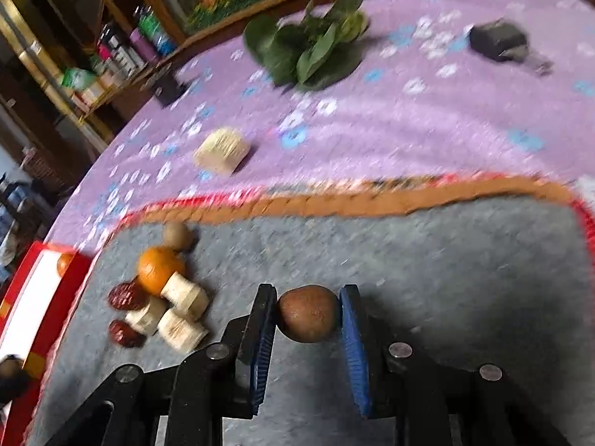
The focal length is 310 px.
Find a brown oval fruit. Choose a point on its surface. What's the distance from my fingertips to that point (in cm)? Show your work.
Where the fingertips would meet: pixel (308, 299), depth ≈ 12.9 cm
Brown oval fruit: pixel (309, 313), depth ≈ 11.0 cm
Forward = object depth - fingertip depth = 11.0 - 12.9 = -1.9 cm
Right of the fingertips ≈ 0.0 cm
Down from the fingertips ≈ 0.0 cm
Total distance = √(forward² + right² + down²) = √((-1.9)² + 0.0² + 0.0²) = 1.9 cm
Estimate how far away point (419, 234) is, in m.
0.139
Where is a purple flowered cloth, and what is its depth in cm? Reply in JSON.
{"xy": [447, 123], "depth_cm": 18.3}
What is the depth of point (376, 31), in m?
0.334
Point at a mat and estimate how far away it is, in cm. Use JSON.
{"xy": [447, 261], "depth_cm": 12.6}
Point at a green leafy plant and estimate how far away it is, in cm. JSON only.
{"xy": [313, 48], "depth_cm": 27.4}
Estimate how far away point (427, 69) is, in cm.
23.7
